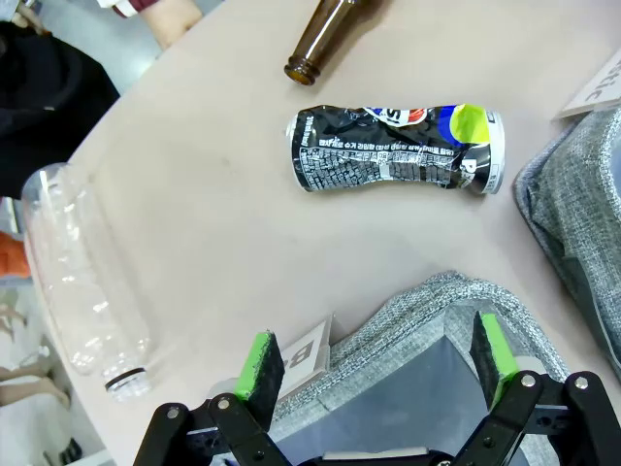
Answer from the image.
[request] how far apart the surface at (384, 214) and the surface at (439, 161)
(in centimetres) Tell me briefly.
[reply] Measured point to point, the surface at (384, 214) and the surface at (439, 161) are 6.4 cm apart.
[request] Can you tell how far the surface at (439, 161) is from the camera in centimetres? Tell me briefly.
[reply] The estimated depth of the surface at (439, 161) from the camera is 18.9 cm.
[request] What's the distance between the surface at (530, 365) and the surface at (569, 359) in centimetres? Tell me briefly.
[reply] The surface at (530, 365) and the surface at (569, 359) sit about 16.5 cm from each other.
